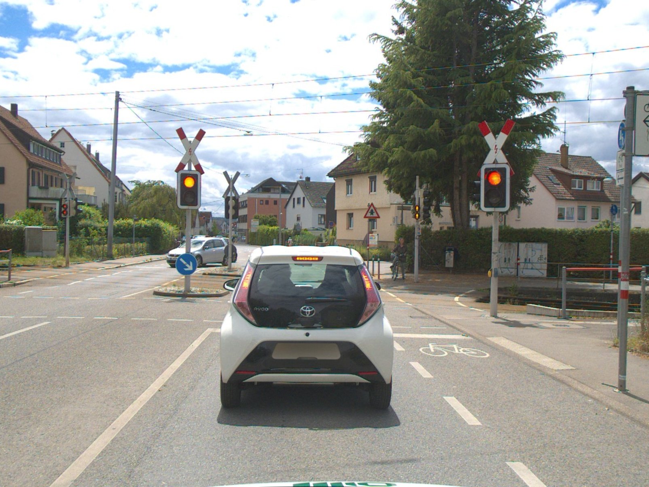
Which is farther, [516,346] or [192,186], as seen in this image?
[192,186]

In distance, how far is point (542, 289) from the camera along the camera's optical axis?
23.8m

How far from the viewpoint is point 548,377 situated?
25.7 feet

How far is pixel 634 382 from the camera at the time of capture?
736 cm

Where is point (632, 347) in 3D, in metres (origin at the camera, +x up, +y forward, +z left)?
(-1.43, 9.59, -4.46)

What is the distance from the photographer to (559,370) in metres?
8.14

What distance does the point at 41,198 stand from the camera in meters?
54.5

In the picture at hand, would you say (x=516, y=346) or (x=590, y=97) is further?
(x=590, y=97)

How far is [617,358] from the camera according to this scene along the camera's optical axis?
900 centimetres

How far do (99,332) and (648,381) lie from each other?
793cm

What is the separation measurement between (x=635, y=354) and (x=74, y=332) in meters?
8.56

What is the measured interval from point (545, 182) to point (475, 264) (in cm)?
3492

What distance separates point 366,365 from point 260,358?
0.93 metres

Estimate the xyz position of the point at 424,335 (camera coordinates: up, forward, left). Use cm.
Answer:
(-151, 1136, -173)

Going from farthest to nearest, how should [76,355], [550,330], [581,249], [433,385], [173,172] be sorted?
1. [581,249]
2. [173,172]
3. [550,330]
4. [76,355]
5. [433,385]

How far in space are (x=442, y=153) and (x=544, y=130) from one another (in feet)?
13.7

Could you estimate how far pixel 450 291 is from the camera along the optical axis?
22975mm

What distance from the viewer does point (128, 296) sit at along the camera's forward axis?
17280mm

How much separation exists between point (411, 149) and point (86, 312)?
16.6 m

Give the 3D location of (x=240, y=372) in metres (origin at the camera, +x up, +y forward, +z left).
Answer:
(-1.06, 5.62, 0.72)

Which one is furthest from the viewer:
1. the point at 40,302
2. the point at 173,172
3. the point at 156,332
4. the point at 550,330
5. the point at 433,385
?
the point at 173,172

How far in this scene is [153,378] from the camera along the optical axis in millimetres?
7261

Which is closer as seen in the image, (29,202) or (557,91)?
(557,91)
